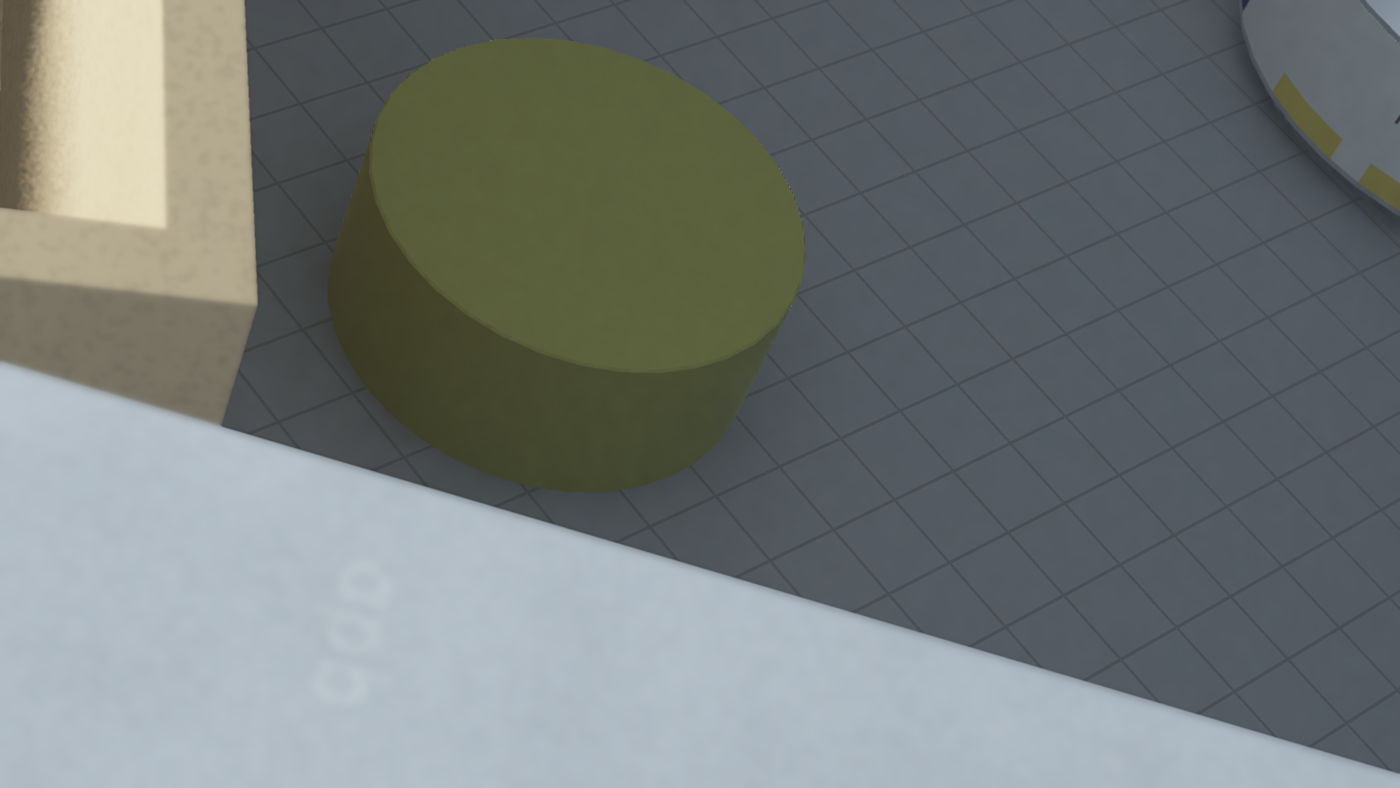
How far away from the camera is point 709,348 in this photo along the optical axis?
370mm

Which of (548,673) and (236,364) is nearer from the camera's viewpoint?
(548,673)

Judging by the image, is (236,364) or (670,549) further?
(670,549)

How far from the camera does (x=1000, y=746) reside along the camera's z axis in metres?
0.17

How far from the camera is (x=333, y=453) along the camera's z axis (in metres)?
0.37

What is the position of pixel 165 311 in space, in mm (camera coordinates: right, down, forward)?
(-41, -6, 222)

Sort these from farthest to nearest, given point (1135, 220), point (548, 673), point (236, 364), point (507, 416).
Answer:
1. point (1135, 220)
2. point (507, 416)
3. point (236, 364)
4. point (548, 673)

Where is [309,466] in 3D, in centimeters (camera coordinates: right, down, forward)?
(-2.2, 0.4, 16.6)

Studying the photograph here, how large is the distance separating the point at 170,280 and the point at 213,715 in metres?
0.07

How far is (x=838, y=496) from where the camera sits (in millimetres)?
395

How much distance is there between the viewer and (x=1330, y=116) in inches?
18.41

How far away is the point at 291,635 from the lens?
158mm

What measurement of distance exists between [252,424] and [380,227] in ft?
0.10

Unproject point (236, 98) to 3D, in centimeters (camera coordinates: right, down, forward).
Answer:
(-3.8, -2.4, 23.6)

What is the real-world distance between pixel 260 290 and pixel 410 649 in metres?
0.23

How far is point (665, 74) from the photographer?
1.317 feet

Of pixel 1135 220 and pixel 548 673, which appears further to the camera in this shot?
pixel 1135 220

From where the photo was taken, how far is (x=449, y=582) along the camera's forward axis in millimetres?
164

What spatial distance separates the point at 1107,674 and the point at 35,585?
25.3 cm

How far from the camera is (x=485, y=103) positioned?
1.267 ft

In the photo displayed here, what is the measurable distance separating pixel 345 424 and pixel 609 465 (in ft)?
0.11

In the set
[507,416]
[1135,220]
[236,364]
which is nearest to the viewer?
[236,364]
